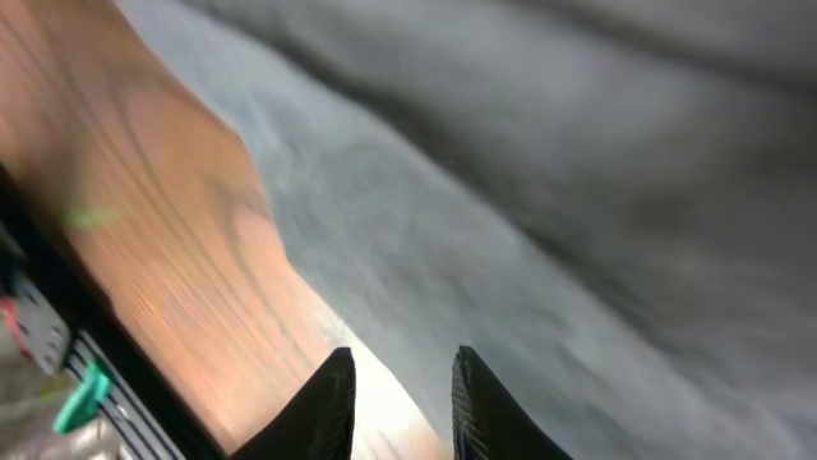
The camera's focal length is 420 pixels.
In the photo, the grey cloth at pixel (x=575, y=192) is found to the right of the gripper.
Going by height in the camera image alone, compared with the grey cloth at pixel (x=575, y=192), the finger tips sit lower.
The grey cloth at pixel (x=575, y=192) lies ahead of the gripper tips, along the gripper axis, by 76mm.
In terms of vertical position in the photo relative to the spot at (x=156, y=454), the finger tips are further up.
